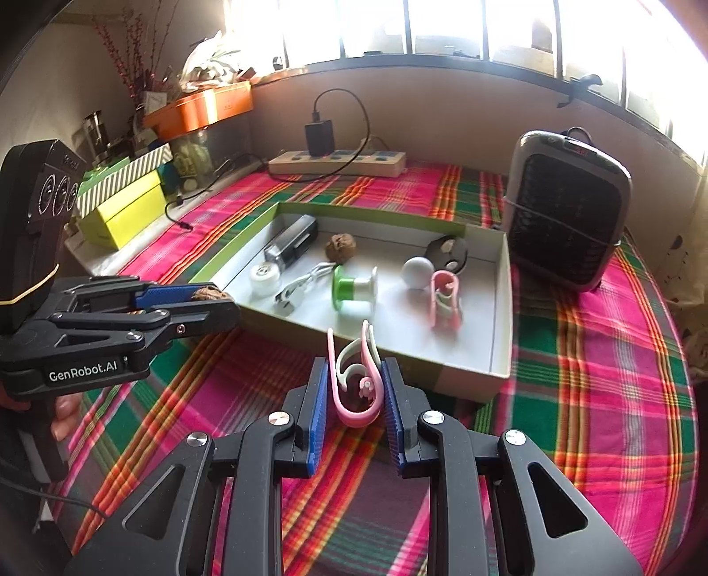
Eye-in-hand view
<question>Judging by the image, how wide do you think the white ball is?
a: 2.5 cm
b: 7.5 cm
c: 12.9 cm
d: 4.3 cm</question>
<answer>a</answer>
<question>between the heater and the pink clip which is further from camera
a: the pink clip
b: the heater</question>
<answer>b</answer>
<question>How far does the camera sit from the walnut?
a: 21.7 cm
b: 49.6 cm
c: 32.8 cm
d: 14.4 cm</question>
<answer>d</answer>
